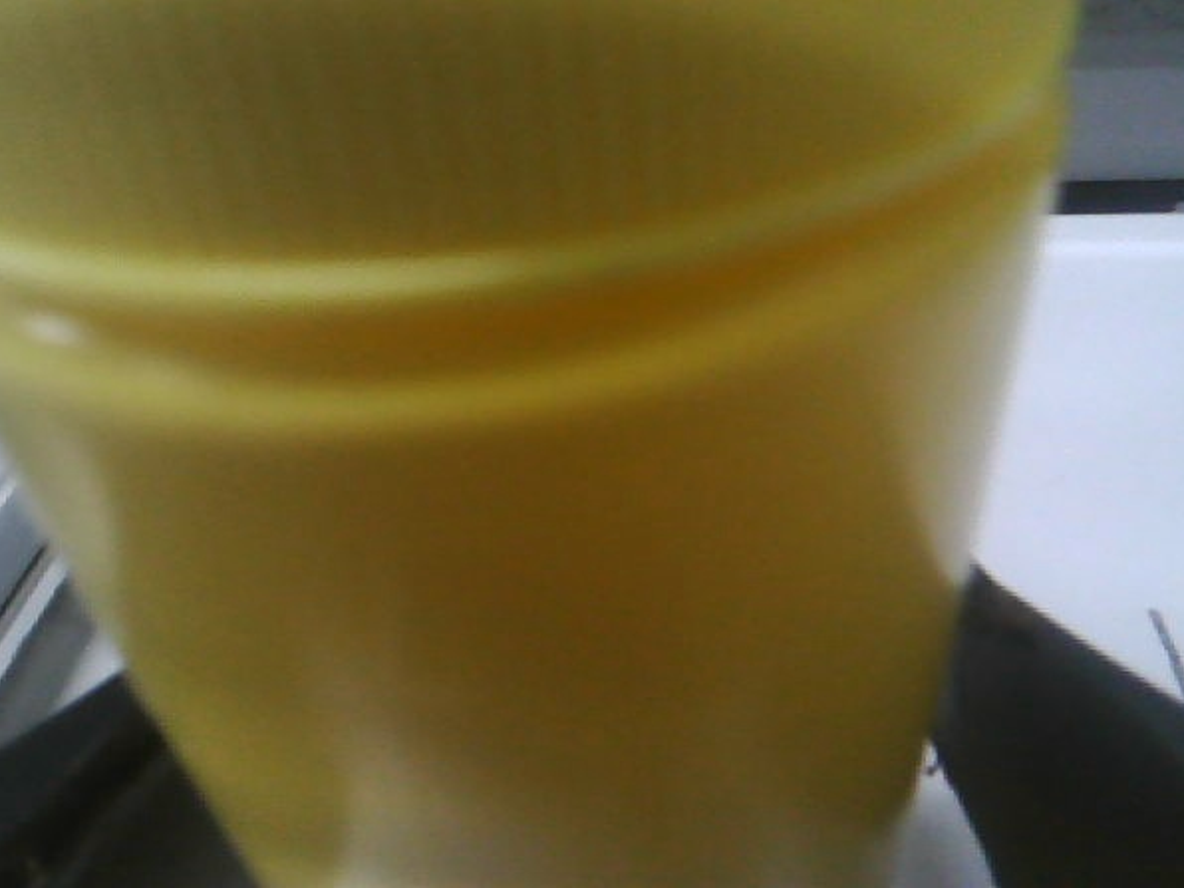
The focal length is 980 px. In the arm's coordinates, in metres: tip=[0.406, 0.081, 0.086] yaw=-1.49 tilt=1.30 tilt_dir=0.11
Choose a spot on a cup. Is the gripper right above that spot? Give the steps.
Cup: at (483, 332)
Going straight down, the gripper lands at: (607, 657)
Offset right in the picture ≈ -0.021 m
Offset up in the picture ≈ 0.069 m
Picture right, in the arm's axes = (cos(yaw), sin(yaw)) = (cos(-1.49), sin(-1.49)) = (0.081, -0.997)
Picture up, in the arm's axes = (-sin(yaw), cos(yaw)) = (0.997, 0.081)
Move = offset right * picture right + offset up * picture up = -0.021 * (0.081, -0.997) + 0.069 * (0.997, 0.081) = (0.067, 0.027) m
New position = tip + move = (0.406, 0.081) + (0.067, 0.027) = (0.473, 0.108) m
Length of the move = sqrt(0.067^2 + 0.027^2) = 0.072 m
Lined up (within 0.02 m)? 0.072 >= 0.02, so no
